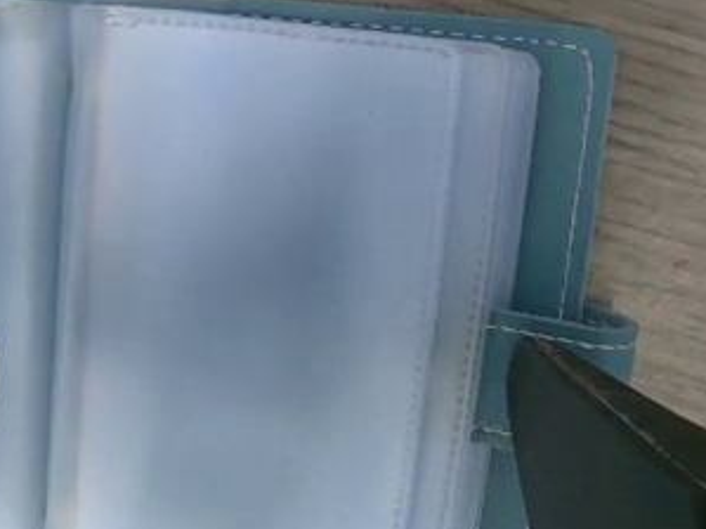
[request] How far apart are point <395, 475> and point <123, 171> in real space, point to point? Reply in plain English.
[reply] I get 2.4 inches.
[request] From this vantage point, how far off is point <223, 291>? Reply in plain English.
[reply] The depth is 5.9 inches.
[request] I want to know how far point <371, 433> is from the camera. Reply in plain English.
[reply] Point <371, 433> sits about 5.9 inches away.
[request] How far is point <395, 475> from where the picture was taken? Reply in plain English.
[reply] Looks like 6.0 inches.
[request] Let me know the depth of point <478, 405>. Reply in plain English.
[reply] It's roughly 6.2 inches from the lens.
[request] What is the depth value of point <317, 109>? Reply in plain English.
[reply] Approximately 5.7 inches.
